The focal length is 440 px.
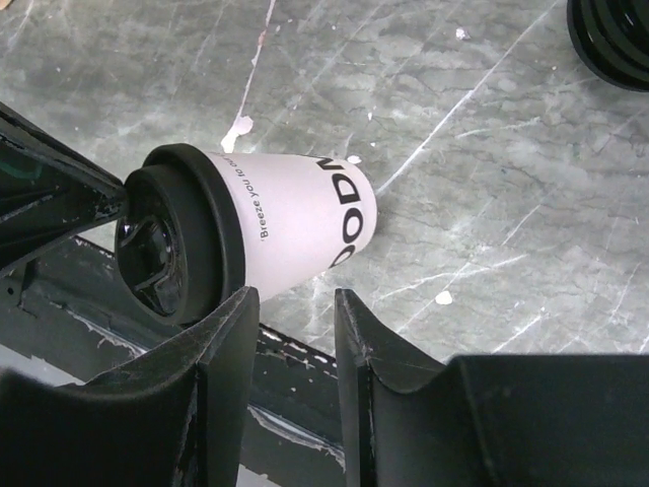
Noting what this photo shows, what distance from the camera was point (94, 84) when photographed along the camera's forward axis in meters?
0.317

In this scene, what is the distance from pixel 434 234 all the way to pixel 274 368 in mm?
152

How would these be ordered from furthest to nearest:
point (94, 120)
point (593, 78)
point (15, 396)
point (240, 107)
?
point (94, 120)
point (240, 107)
point (593, 78)
point (15, 396)

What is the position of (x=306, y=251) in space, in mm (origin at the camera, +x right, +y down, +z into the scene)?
(-9, 4, 210)

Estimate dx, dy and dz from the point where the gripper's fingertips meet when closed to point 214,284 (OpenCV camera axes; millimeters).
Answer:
(-35, -1, 28)

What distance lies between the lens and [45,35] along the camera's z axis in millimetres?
319

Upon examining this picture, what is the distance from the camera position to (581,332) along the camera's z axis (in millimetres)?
272

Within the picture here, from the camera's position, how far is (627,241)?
25.7cm

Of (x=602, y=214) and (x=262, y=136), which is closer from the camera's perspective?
(x=602, y=214)

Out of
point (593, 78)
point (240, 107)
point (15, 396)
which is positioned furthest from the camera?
point (240, 107)

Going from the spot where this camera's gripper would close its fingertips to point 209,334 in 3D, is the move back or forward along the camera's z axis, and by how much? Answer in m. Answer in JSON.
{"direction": "back", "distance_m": 0.051}

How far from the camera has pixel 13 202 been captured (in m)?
0.154

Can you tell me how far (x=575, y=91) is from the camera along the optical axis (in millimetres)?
249

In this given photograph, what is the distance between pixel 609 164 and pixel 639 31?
85mm

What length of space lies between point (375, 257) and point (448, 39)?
5.47 inches

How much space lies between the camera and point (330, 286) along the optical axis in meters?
0.304

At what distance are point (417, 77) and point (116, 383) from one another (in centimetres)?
24.9

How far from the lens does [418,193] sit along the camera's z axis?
0.279 m

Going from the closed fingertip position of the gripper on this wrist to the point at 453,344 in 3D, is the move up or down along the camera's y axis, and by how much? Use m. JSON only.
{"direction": "down", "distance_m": 0.048}

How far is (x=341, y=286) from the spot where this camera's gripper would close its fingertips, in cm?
15.6

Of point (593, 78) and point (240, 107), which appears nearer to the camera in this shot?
point (593, 78)

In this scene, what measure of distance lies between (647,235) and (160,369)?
0.278 metres

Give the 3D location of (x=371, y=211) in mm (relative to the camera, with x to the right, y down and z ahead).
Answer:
(27, -18, 251)

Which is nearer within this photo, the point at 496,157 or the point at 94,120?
the point at 496,157

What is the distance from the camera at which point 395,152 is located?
10.91 inches

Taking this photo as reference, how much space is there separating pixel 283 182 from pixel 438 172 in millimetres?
115

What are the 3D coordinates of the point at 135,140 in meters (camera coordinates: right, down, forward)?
(-0.139, -0.076, 0.318)
